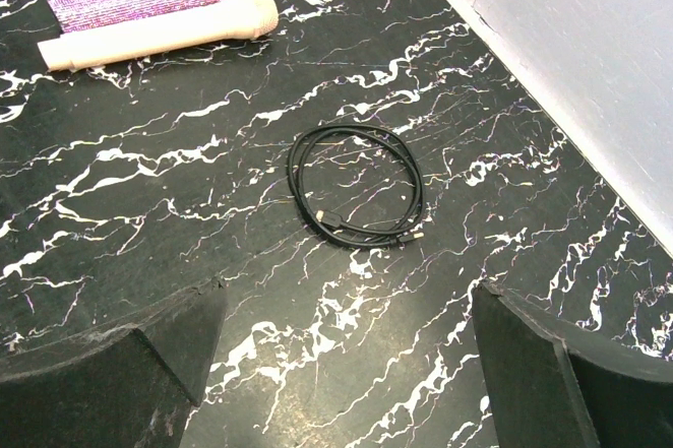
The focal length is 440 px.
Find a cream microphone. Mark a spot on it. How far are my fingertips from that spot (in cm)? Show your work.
Where the fingertips would meet: pixel (345, 287), depth ≈ 14.9 cm
Cream microphone: pixel (240, 17), depth ≈ 47.1 cm
Ahead = object depth − fingertip depth = 47.1 − 14.9 = 32.2 cm
Right of the fingertips ≈ -13.0 cm
Down from the fingertips ≈ -25.1 cm
Distance = √(ahead² + right² + down²) = √(32.2² + (-13.0)² + (-25.1)²) = 42.8 cm
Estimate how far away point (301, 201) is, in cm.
44.1
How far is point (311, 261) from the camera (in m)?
0.429
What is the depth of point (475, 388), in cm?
43.3
